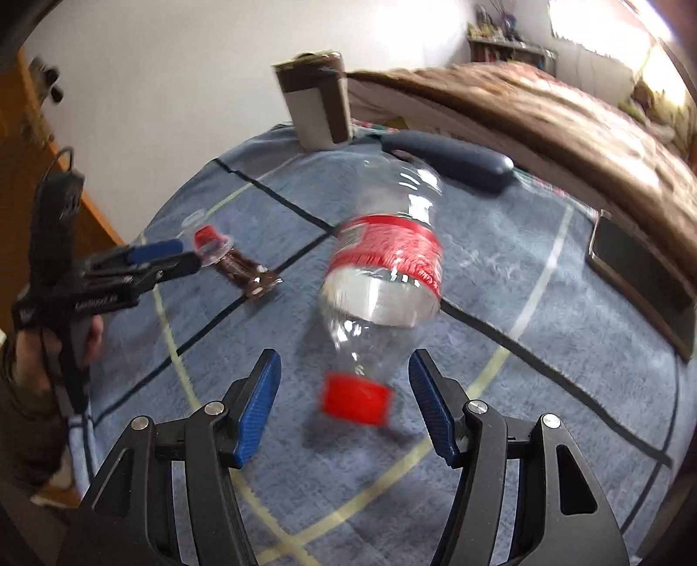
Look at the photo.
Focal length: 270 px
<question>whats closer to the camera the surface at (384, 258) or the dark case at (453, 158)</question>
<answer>The surface at (384, 258)</answer>
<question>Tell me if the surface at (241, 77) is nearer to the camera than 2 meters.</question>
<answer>Yes</answer>
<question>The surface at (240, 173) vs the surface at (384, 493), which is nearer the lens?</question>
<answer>The surface at (384, 493)</answer>
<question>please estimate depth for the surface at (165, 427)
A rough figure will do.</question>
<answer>0.06 meters</answer>
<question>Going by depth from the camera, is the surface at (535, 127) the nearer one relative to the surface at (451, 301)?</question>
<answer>No</answer>
